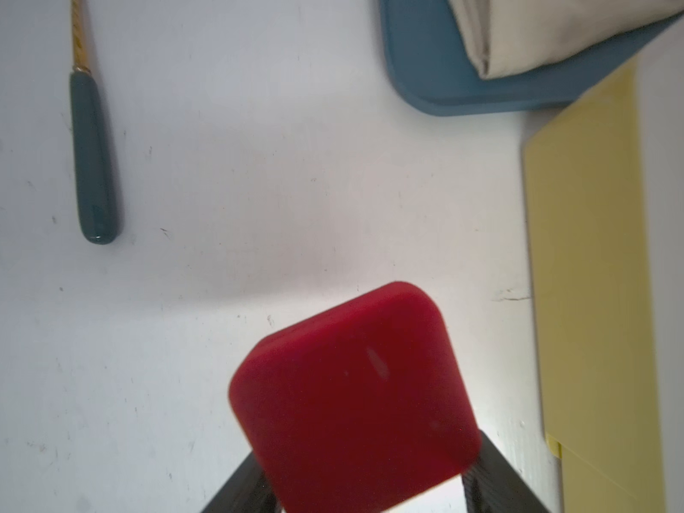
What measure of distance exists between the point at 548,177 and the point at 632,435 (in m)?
0.130

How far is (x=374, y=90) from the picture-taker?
0.188 metres

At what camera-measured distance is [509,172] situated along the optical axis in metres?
0.187

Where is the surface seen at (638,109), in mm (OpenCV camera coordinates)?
(123, -58, 115)

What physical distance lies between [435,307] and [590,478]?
0.186 metres

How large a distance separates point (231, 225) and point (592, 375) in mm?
217

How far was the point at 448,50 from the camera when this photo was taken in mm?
184

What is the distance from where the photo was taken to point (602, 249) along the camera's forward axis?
132 mm

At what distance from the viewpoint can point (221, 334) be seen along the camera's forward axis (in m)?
0.178

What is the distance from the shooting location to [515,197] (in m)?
0.186

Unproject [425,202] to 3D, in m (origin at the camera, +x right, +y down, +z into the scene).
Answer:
(0.054, -0.032, 0.183)

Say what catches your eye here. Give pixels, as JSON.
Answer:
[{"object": "red box", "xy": [353, 396]}]

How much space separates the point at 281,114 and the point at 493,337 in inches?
7.49

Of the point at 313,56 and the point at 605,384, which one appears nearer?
the point at 605,384

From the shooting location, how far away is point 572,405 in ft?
0.510

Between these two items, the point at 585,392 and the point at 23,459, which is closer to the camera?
the point at 585,392

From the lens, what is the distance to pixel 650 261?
11.2 cm

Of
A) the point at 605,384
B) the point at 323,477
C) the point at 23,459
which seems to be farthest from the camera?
the point at 23,459
